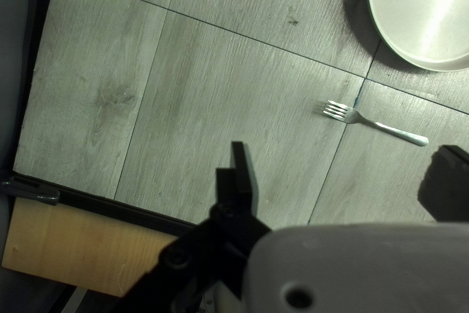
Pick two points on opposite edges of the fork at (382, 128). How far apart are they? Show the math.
True size ≈ 17.4 cm
Endpoints: (325, 106), (426, 145)
Size in pixels = √((426 − 325)² + (145 − 106)²) = 108 px
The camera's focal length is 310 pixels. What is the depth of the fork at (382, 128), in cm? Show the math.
Distance from the camera = focal length × true size ÷ size in pixels = 310 × 17.4 ÷ 108 = 49.9 cm
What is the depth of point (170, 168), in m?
0.48
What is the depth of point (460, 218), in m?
0.13
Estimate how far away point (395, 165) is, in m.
0.49
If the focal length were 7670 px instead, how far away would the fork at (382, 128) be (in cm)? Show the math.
Distance from the camera = focal length × true size ÷ size in pixels = 7670 × 17.4 ÷ 108 = 1235.7 cm
